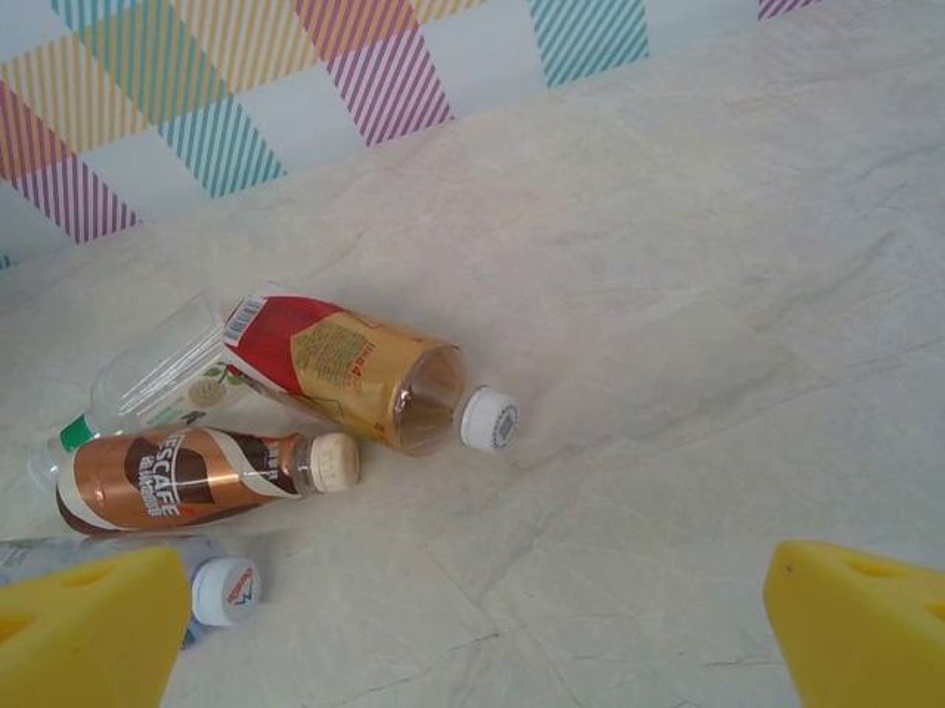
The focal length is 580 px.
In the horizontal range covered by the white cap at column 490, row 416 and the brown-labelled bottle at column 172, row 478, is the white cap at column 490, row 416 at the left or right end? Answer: right
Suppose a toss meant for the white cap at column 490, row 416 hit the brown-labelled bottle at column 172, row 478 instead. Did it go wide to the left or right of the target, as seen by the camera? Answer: left
